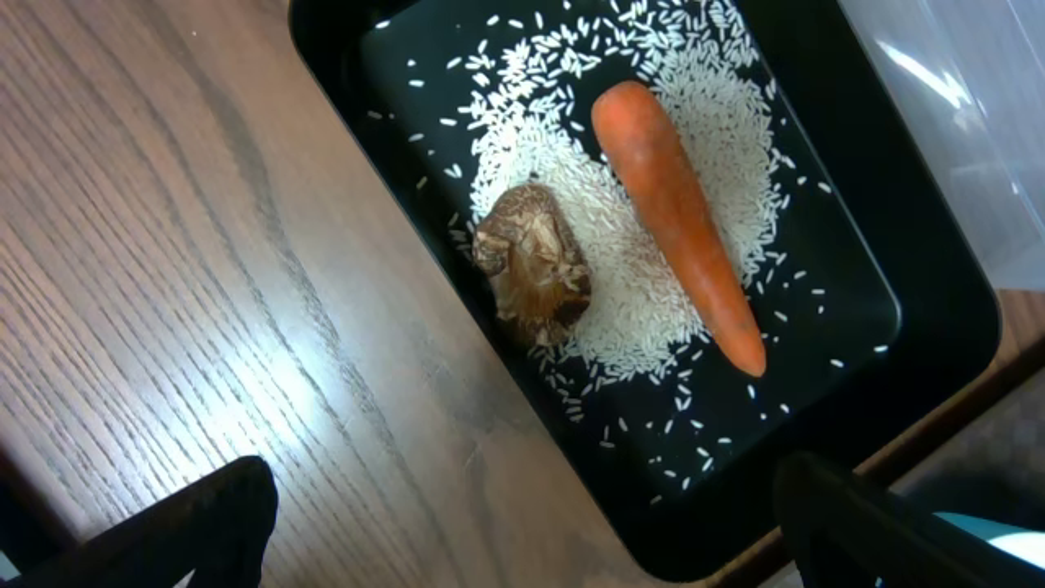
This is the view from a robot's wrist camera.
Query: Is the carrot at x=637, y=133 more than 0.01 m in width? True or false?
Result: True
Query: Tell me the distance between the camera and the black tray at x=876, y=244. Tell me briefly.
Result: 0.251 m.
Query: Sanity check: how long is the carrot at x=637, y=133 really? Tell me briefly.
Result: Estimated 0.136 m.
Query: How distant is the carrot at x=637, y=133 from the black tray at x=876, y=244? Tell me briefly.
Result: Roughly 0.136 m.
